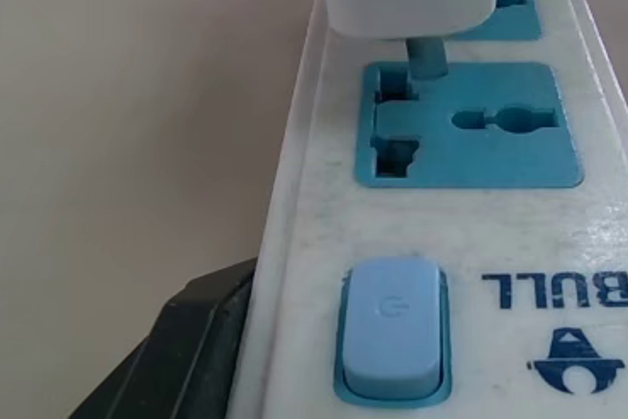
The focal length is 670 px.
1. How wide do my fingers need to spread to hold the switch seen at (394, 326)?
12 millimeters
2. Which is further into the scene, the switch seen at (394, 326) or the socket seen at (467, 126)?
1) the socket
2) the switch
1)
